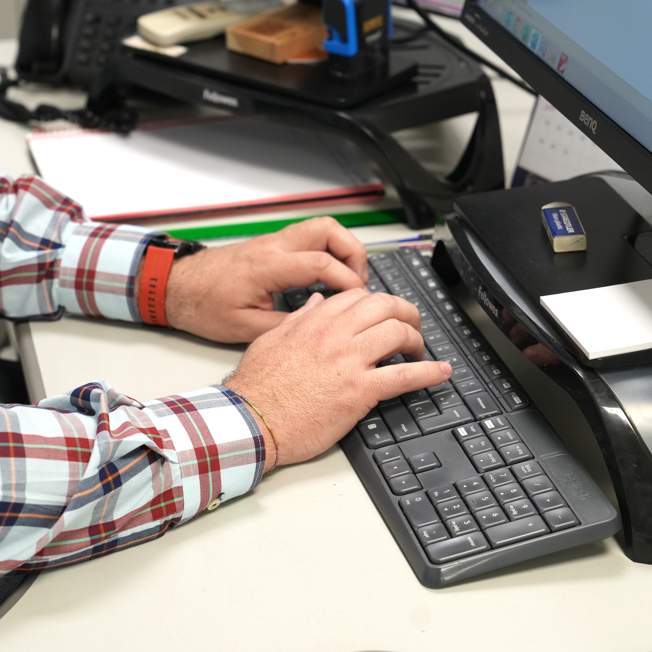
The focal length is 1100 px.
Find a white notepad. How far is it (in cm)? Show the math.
Pixel: (199, 167)
Endpoints: (38, 167), (371, 169)
Apparent span = sqrt((371 - 38)^2 + (169 - 167)^2) = 333 px
Physical span: about 34.5 cm
Distance = focal length * physical span / apparent span = 1100 * 34.5 / 333 = 114.0 cm
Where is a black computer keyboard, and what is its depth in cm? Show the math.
Pixel: (467, 450)
Endpoints: (370, 257), (524, 557)
Apparent span = sqrt((524 - 370)^2 + (557 - 257)^2) = 337 px
Physical span: about 24.9 cm
Distance = focal length * physical span / apparent span = 1100 * 24.9 / 337 = 81.3 cm
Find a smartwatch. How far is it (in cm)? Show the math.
Pixel: (160, 276)
Endpoints: (144, 323), (172, 239)
Apparent span = sqrt((172 - 144)^2 + (323 - 239)^2) = 89 px
Physical span: about 7.8 cm
Distance = focal length * physical span / apparent span = 1100 * 7.8 / 89 = 96.4 cm
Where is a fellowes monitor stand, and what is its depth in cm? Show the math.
Pixel: (339, 106)
Endpoints: (114, 60), (499, 139)
Apparent span = sqrt((499 - 114)^2 + (139 - 60)^2) = 393 px
Physical span: about 39.4 cm
Distance = focal length * physical span / apparent span = 1100 * 39.4 / 393 = 110.3 cm
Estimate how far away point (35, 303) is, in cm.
97.1
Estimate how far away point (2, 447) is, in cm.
76.9
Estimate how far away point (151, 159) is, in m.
1.151
